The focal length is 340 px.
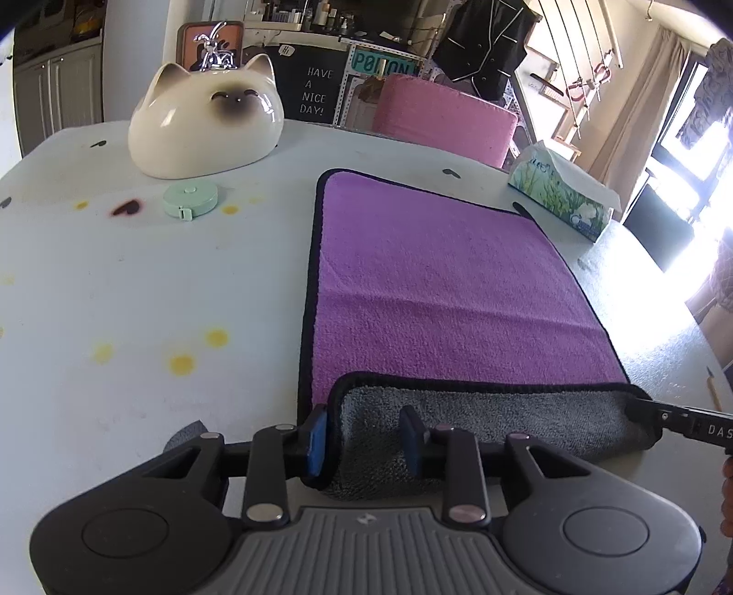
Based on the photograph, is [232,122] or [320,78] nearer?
[232,122]

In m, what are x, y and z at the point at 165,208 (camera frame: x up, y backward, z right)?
(0.104, -0.236, -0.166)

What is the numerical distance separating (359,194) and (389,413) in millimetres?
225

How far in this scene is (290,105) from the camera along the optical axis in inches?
60.38

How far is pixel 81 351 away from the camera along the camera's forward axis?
14.8 cm

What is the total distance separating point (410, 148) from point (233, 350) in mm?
422

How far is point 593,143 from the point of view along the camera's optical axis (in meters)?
2.01

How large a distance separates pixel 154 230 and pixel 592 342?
15.25 inches

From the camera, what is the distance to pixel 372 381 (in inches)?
6.79

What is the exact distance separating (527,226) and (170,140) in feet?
1.33

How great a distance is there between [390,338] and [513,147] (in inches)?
83.11

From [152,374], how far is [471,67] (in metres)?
1.91

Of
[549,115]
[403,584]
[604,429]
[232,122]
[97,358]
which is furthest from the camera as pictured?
[549,115]

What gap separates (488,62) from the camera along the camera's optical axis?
1255 mm

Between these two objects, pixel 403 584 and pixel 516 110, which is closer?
pixel 403 584

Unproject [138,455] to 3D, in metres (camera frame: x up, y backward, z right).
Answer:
(-0.058, -0.128, -0.107)

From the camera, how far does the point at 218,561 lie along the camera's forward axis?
0.145 ft

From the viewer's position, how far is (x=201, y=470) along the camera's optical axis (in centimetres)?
7.4

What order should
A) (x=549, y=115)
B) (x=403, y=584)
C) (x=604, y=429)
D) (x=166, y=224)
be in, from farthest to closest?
(x=549, y=115), (x=166, y=224), (x=604, y=429), (x=403, y=584)

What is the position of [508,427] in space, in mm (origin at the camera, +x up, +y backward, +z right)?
(-52, -170, 78)

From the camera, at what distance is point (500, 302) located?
25.9 centimetres

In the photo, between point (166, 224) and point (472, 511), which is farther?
point (166, 224)

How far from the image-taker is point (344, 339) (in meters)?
0.20
